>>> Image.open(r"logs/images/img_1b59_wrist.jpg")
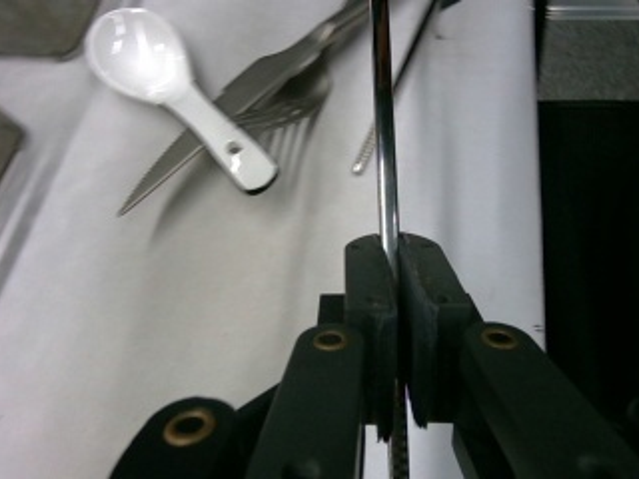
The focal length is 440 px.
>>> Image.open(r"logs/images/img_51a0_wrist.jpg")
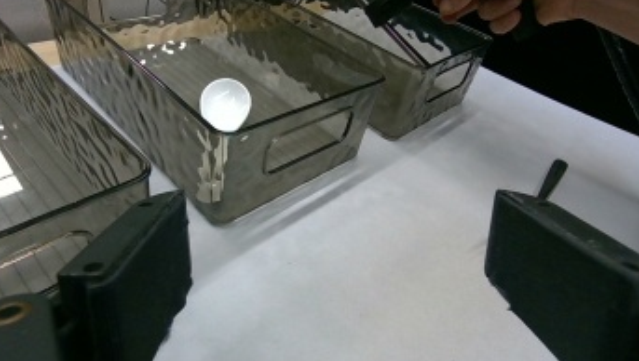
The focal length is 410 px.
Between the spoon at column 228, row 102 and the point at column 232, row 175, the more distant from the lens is the spoon at column 228, row 102.
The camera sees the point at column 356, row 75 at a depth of 33 cm.
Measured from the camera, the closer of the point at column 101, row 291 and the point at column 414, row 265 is the point at column 101, row 291.
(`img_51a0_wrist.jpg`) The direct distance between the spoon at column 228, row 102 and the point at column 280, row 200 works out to 11 cm.
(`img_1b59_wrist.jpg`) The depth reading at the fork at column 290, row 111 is 20 cm.
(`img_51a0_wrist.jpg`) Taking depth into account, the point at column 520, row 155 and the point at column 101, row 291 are 43 cm apart.
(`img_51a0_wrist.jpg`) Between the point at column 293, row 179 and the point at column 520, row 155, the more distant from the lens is the point at column 520, row 155.
